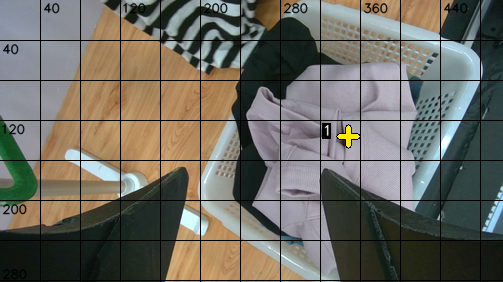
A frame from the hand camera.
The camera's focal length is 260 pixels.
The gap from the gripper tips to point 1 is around 164 mm.
